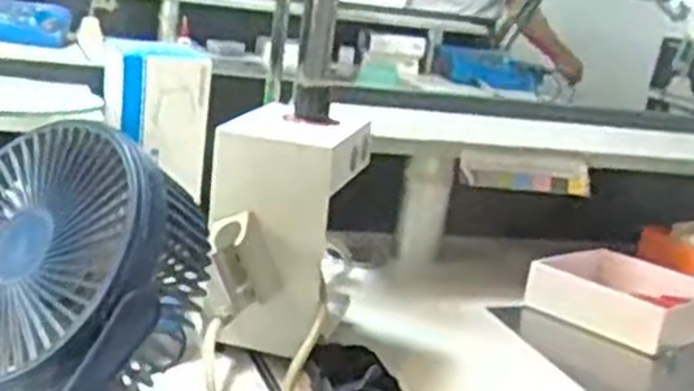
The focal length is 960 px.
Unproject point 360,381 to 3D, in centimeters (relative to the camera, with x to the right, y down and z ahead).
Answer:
(0.8, 12.0, 62.1)

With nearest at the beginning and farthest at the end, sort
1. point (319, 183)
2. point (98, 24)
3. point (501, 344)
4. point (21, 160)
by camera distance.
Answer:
point (21, 160) → point (319, 183) → point (501, 344) → point (98, 24)

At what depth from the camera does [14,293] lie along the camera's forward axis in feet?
1.671

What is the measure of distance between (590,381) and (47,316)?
538 millimetres

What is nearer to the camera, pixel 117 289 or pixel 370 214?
pixel 117 289

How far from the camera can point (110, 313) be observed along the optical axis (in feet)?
1.567

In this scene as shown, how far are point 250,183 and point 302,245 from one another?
2.19 inches

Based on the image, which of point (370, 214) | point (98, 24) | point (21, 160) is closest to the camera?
point (21, 160)

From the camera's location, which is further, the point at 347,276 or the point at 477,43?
the point at 477,43

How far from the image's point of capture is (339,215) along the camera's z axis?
0.932 metres

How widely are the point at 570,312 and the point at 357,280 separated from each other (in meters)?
0.188

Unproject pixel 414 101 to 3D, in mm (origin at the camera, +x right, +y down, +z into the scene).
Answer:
(91, -127, 1320)

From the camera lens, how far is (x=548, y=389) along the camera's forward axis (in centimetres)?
75.4

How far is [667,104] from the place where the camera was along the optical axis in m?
2.705

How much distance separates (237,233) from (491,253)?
444mm

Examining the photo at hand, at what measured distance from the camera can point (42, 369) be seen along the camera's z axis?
0.479 m

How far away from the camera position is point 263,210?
2.153ft

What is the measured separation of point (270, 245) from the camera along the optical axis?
664 mm

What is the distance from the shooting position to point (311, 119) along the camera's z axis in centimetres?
70.3

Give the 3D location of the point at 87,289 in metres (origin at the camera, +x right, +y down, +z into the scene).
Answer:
(-0.132, 0.048, 0.484)

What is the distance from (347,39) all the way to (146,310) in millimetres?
1922

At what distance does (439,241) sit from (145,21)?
1.386 metres

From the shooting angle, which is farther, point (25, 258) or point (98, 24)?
point (98, 24)
